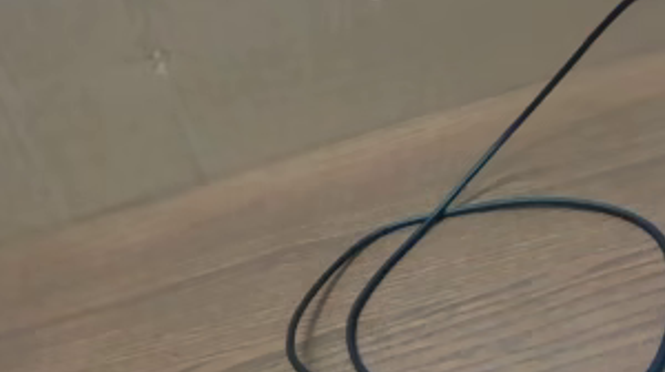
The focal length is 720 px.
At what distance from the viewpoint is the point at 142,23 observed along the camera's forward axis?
60.0 centimetres

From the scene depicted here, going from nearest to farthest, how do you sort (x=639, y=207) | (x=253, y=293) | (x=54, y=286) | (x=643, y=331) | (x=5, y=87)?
(x=643, y=331) < (x=639, y=207) < (x=253, y=293) < (x=54, y=286) < (x=5, y=87)

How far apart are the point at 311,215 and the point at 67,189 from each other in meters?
0.265

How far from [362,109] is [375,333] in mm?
275

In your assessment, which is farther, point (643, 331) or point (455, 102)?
point (455, 102)

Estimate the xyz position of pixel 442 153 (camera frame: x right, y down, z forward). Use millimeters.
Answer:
(86, -26, 567)

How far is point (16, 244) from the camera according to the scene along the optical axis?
68.1 centimetres

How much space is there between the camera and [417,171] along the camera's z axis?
1.822 ft

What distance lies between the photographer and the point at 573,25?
1.984 ft

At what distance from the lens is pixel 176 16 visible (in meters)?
0.598

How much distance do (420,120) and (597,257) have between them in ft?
0.854

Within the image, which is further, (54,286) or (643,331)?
(54,286)

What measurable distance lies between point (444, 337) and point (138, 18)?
379 millimetres

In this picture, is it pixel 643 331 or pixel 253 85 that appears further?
pixel 253 85

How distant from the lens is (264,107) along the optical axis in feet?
2.088

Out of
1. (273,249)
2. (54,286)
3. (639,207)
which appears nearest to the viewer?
(639,207)

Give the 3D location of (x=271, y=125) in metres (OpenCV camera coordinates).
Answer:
(-0.055, -0.055, 0.644)

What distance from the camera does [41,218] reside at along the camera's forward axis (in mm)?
686

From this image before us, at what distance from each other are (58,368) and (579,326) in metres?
0.331

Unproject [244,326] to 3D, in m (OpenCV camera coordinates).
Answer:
(-0.055, 0.088, 0.454)

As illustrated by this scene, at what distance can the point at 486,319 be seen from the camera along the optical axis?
0.390m

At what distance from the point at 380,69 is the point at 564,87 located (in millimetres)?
154

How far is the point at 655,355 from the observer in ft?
1.098
